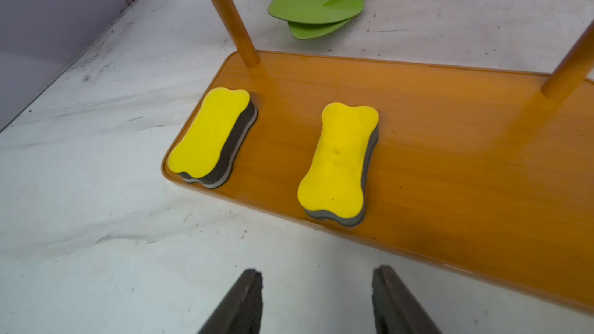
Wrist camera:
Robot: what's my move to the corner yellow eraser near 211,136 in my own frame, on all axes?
The fingertips need to go 75mm left, 11mm up and 96mm forward.
